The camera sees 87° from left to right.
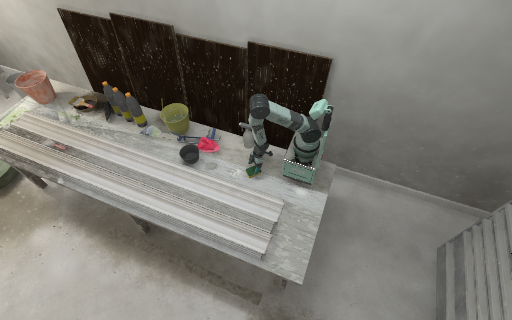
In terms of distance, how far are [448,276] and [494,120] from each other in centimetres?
104.0

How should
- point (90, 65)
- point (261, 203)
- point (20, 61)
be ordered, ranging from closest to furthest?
point (261, 203)
point (90, 65)
point (20, 61)

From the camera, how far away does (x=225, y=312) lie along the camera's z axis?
1981mm

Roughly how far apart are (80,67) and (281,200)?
2811 millimetres

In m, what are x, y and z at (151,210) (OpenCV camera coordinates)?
(-0.643, 0.311, 1.671)

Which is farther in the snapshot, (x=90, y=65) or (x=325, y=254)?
(x=90, y=65)

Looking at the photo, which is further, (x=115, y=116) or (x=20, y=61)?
(x=20, y=61)

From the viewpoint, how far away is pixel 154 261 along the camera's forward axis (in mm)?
2208

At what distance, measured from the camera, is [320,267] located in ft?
7.076

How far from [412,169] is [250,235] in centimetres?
156.0

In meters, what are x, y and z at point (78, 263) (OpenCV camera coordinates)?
(-1.444, 0.842, 2.209)

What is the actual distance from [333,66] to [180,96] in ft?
4.674

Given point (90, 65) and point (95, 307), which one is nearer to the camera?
point (95, 307)

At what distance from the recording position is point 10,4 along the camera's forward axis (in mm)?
2662

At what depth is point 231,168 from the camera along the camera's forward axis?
6.202 ft

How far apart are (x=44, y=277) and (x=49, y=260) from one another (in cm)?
13.3

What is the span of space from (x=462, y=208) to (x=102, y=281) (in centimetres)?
306.8

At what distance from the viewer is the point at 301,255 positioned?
1.526m

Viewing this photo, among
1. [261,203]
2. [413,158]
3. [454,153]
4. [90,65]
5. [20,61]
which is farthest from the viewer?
[20,61]

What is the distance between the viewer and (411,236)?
90.28 inches

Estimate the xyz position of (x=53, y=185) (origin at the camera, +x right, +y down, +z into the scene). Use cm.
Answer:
(-198.4, 25.0, 266.0)

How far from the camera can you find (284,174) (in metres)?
1.751

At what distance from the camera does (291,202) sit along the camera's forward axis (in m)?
1.725
